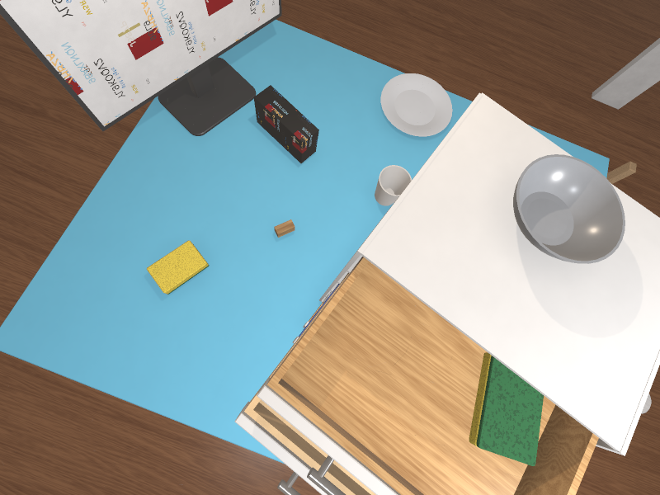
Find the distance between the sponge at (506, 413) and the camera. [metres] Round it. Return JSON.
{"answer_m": 0.41}

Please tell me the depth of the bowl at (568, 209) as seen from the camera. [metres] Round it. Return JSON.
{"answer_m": 0.41}

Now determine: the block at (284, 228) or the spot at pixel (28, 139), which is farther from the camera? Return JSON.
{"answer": "spot at pixel (28, 139)"}

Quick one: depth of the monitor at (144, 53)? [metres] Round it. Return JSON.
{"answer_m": 0.69}

